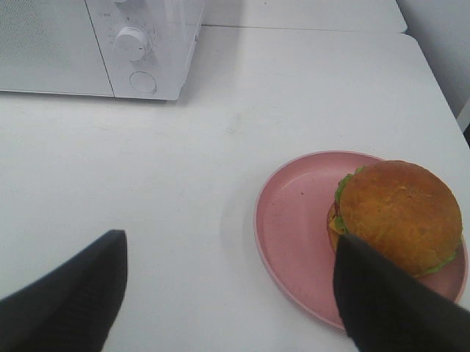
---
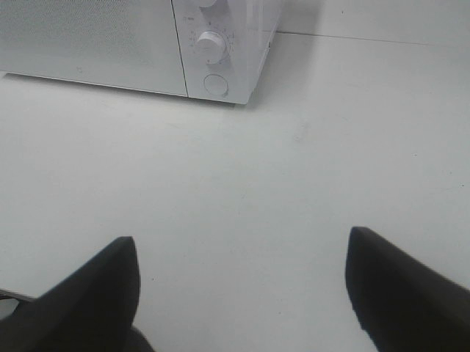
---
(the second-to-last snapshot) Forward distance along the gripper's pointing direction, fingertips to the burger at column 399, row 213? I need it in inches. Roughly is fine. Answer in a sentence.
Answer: The remaining forward travel before the fingers are even with the burger at column 399, row 213 is 6 inches.
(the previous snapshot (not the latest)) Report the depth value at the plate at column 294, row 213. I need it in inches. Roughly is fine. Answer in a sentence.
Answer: From where the picture was taken, the plate at column 294, row 213 is about 16 inches away.
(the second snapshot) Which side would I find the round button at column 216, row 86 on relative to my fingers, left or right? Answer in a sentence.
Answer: To bring the tool in line with the round button at column 216, row 86, nudge it left.
